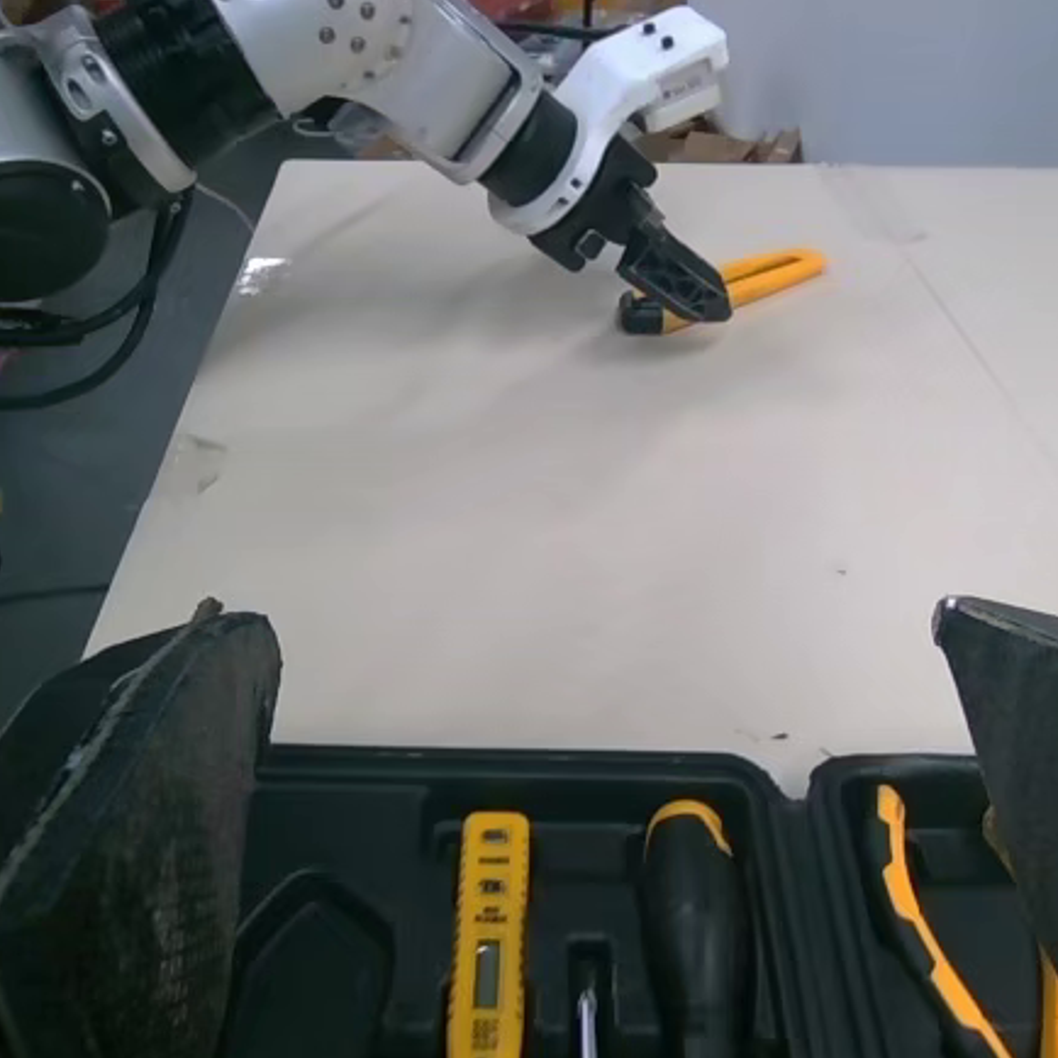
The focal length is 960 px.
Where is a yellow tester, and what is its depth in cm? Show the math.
Location: (493, 925)
Edges: (455, 963), (523, 965)
Size in the image = √((523 − 455)² + (965 − 963)²) = 68 px
Physical size ≈ 1.5 cm
Depth = focal length × physical size ÷ size in the image = 960 × 1.5 ÷ 68 = 21.2 cm
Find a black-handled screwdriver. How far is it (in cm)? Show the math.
Location: (683, 925)
Edges: (649, 964), (749, 954)
Size in the image = √((749 − 649)² + (964 − 954)²) = 100 px
Physical size ≈ 2.4 cm
Depth = focal length × physical size ÷ size in the image = 960 × 2.4 ÷ 100 = 23.0 cm
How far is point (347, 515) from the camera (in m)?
0.379
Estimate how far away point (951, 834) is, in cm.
26.2
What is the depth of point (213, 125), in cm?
35.2
